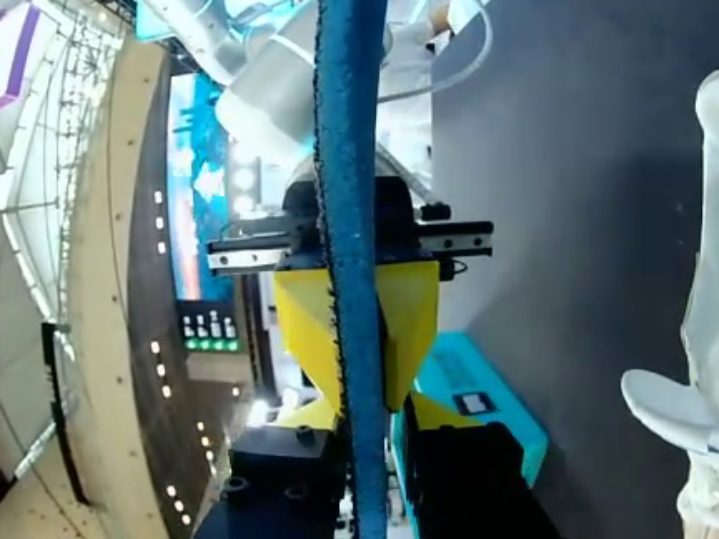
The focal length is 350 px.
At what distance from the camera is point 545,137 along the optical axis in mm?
378

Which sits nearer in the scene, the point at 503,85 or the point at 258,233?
the point at 258,233

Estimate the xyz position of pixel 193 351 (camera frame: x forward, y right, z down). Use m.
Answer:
(6.684, -3.479, 1.739)

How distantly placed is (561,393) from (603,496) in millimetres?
142

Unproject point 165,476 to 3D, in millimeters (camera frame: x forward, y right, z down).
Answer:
(4972, -3626, 3846)

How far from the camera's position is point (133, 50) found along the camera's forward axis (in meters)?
4.215

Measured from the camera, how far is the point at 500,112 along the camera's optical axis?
49.3 centimetres

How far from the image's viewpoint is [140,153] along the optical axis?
16.667ft

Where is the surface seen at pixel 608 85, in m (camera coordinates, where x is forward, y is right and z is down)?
(0.244, 0.240, -0.178)

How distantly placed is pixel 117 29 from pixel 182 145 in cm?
259.5

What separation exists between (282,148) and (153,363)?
6.619 meters

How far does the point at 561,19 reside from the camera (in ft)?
0.939

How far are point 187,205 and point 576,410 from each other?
22.005 ft

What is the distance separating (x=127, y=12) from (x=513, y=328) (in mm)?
5881

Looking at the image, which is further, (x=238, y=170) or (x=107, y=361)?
(x=238, y=170)

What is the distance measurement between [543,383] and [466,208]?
0.392m

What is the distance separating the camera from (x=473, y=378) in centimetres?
52.5

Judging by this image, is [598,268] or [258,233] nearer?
[258,233]

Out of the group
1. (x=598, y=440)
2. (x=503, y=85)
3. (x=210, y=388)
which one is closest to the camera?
(x=598, y=440)

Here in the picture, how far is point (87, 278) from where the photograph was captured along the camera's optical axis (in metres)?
4.187

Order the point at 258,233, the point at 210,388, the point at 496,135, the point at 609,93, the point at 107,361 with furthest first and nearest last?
the point at 210,388 → the point at 107,361 → the point at 496,135 → the point at 609,93 → the point at 258,233

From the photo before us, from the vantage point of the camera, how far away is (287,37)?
0.235 meters

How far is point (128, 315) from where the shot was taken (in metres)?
5.038
